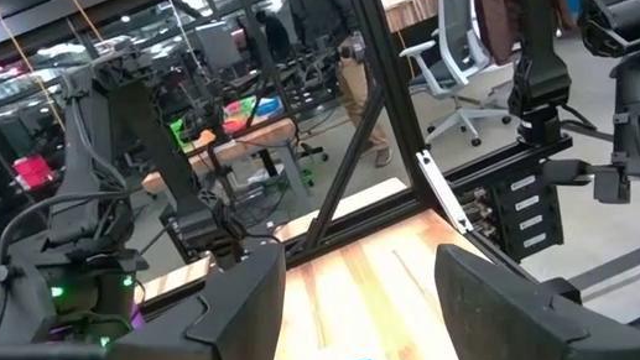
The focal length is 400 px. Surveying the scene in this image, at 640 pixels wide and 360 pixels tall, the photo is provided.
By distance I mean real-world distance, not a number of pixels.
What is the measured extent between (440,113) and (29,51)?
3.943m

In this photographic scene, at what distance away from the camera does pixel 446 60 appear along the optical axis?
2.738 meters

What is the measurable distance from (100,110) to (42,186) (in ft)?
13.510

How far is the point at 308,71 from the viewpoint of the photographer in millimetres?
1969

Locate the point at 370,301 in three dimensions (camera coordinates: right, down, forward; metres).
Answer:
(0.070, 0.167, 0.543)

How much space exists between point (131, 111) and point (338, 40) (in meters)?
1.689

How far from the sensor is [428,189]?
0.680 metres

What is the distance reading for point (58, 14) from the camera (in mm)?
3872

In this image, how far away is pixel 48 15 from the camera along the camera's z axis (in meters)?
3.863

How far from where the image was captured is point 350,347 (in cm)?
48.1

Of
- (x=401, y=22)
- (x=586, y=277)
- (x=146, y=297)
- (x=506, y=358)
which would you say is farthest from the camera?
(x=401, y=22)

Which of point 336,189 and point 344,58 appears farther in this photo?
point 344,58

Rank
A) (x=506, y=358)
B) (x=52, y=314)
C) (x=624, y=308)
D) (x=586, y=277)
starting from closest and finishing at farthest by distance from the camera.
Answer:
(x=506, y=358) < (x=52, y=314) < (x=624, y=308) < (x=586, y=277)

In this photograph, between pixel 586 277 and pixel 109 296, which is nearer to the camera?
pixel 109 296

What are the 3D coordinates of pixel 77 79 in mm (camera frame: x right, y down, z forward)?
(-288, -119, 481)

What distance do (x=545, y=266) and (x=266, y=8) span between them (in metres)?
2.361

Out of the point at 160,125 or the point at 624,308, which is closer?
the point at 160,125

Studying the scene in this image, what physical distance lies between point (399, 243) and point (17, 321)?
1.627 feet

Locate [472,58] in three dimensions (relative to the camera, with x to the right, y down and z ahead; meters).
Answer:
(1.087, -0.865, 2.858)

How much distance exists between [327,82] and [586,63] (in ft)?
9.696

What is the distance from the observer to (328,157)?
3609 millimetres

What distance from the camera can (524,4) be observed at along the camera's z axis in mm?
600

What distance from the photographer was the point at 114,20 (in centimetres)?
395.1
